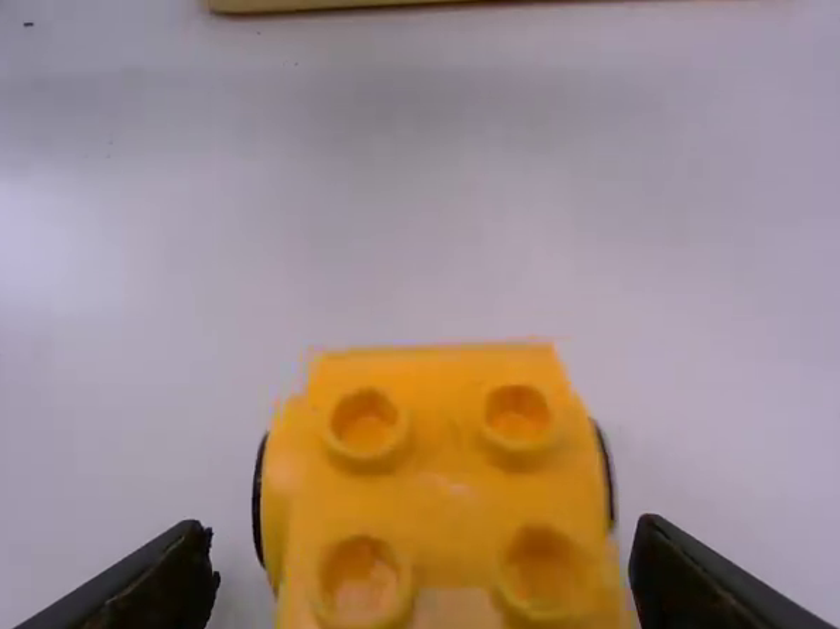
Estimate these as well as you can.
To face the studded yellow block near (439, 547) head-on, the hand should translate 2 mm to the right and 22 mm up.
